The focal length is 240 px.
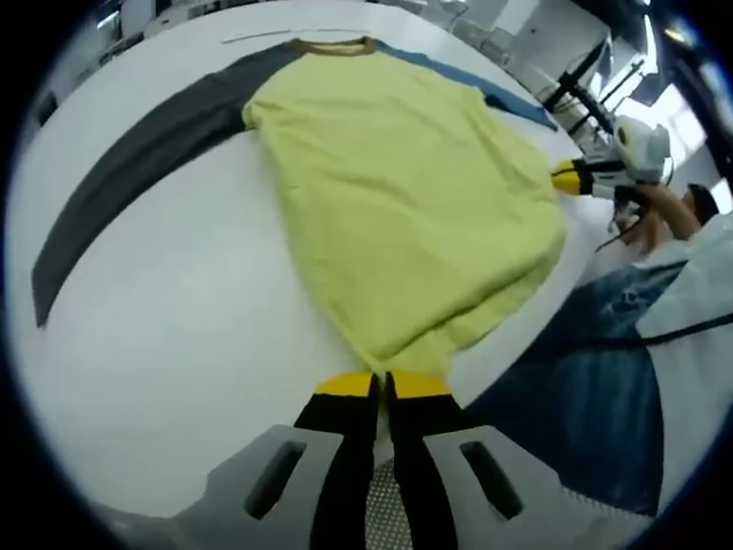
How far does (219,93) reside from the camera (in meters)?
0.16

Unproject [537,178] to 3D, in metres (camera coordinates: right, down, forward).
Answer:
(0.196, -0.109, 0.239)

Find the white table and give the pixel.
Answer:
(172, 344)

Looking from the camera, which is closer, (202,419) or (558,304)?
(202,419)

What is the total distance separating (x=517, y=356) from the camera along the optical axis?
148 mm

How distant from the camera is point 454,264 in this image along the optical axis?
0.16 meters

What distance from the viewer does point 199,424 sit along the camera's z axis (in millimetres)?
84

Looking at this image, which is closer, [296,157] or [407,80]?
[296,157]

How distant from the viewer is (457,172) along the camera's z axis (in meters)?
0.19

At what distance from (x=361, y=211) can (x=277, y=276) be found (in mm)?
65

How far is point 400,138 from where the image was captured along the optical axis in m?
0.19

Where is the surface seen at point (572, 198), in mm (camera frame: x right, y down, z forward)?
(296, -103, 275)

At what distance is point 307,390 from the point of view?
10.9 centimetres

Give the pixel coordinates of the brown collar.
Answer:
(338, 47)

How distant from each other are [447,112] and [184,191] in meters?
0.27

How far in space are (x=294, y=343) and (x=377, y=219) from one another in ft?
0.29

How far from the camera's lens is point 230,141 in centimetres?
14.8

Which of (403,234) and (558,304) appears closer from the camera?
(403,234)

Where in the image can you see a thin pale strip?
[261, 36]
